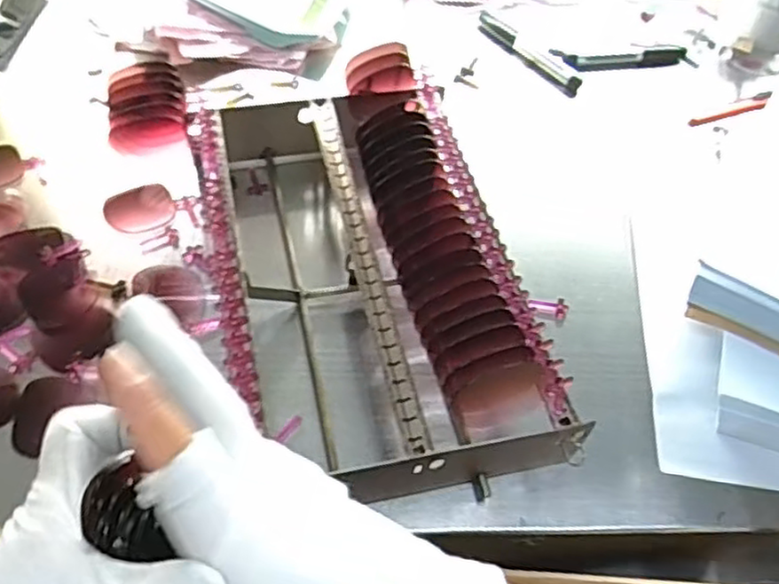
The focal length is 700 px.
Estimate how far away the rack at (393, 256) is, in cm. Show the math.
Endpoints: (298, 100), (483, 493)
Real size ≈ 29.1 cm
Size in the image = √((483 − 298)² + (493 − 100)²) = 434 px
Depth = focal length × real size / size in the image = 700 × 29.1 / 434 = 46.9 cm
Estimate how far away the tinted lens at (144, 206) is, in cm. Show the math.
Endpoints: (105, 220), (174, 200)
Real size ≈ 5.6 cm
Size in the image = √((174 − 105)² + (220 − 200)²) = 72 px
Depth = focal length × real size / size in the image = 700 × 5.6 / 72 = 54.4 cm
